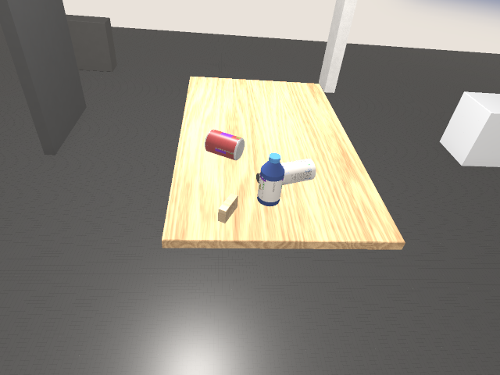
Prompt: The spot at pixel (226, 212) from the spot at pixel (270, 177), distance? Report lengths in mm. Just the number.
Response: 146

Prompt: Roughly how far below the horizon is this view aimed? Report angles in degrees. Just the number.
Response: 39

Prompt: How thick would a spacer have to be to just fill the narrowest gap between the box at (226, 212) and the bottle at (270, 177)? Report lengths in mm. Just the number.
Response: 65

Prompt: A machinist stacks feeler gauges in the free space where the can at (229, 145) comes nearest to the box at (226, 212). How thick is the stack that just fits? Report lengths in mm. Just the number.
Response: 189

